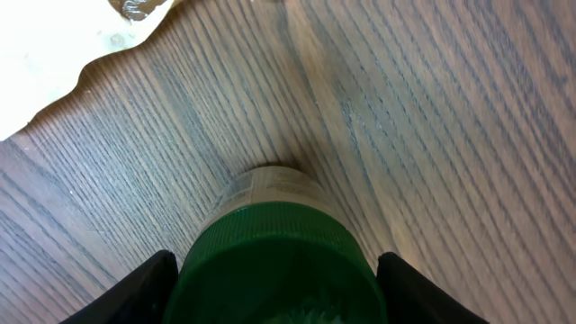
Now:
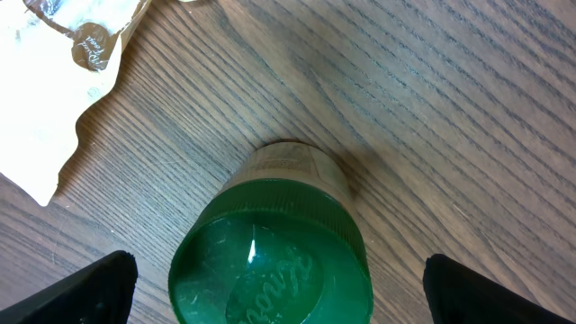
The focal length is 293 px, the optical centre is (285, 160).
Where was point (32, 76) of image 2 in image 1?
out of view
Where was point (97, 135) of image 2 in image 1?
[97, 85]
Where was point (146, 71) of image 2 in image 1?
[181, 40]
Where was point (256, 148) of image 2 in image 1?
[268, 161]
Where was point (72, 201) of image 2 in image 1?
[35, 145]
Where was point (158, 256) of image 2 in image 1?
[115, 234]
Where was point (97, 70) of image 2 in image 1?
[130, 19]
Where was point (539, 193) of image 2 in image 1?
[499, 280]
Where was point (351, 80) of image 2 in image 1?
[381, 126]
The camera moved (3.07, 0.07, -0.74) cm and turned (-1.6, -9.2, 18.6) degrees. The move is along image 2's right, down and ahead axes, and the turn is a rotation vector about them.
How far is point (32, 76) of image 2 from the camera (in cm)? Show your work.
Same point in image 1: out of view, so can't triangulate
Estimated depth ~ 14.9 cm
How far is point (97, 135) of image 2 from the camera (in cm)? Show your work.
Same point in image 1: (97, 85)
Lens distortion: small
Corrected for the turn = (97, 85) rotated by (1.6, 9.2, -18.6) degrees = (143, 135)
Shift in x = 143 - 97 = 46 px
Pixels from centre = 143 - 285 = -142 px
Depth = (focal length * move right - pixels from centre * move ahead) / shift = (293 * 3.07 - (-142) * (-0.74)) / 46 = (899.51 - 105.08) / 46 = 794.43 / 46 = 17.3 cm
